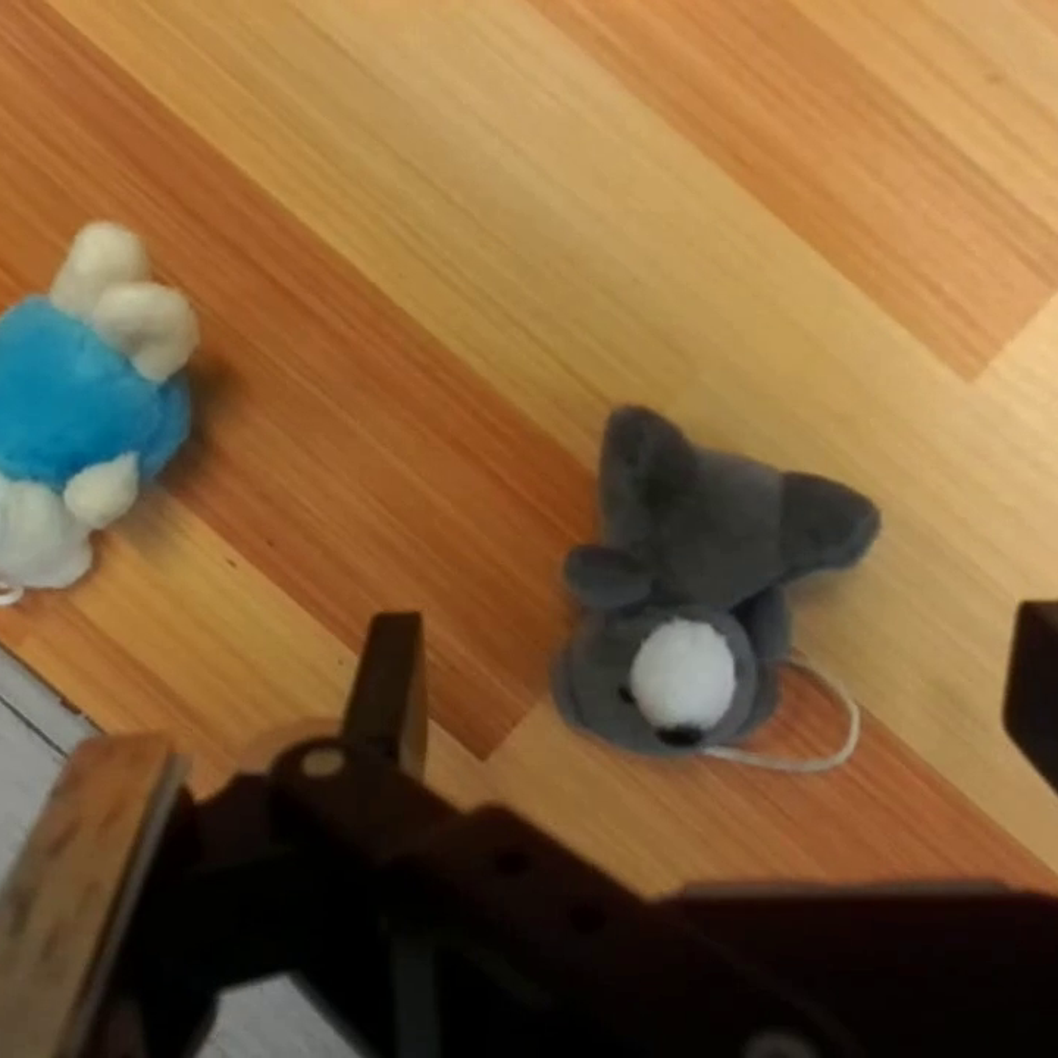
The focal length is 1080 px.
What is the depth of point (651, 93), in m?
0.212
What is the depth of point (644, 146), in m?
0.214
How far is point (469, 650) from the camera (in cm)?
22.9
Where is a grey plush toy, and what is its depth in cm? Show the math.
Location: (725, 526)
Edge pixels: (637, 752), (750, 460)
Size in pixels = √((750 - 637)² + (752 - 460)²) = 313 px
True size ≈ 5.8 cm
Depth = focal length × true size / size in pixels = 1080 × 5.8 / 313 = 20.0 cm
